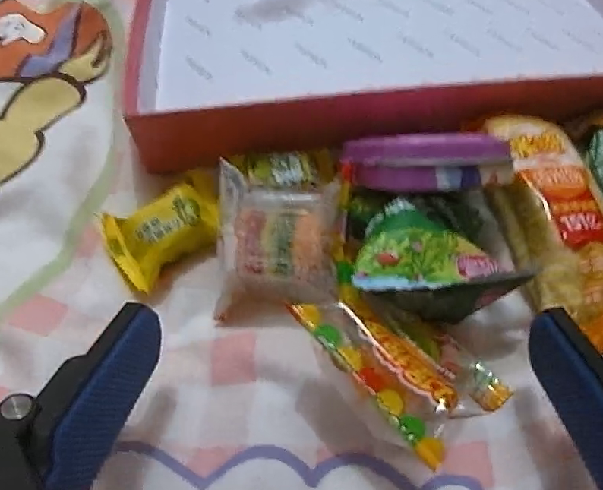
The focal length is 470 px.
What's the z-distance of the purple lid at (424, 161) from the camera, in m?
0.13m

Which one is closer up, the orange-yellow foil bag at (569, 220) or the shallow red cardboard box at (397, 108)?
The orange-yellow foil bag

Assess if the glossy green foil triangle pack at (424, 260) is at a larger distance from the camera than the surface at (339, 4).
No

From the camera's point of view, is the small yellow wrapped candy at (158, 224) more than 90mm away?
Yes

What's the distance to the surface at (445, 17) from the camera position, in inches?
9in

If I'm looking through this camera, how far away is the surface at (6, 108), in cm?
19cm

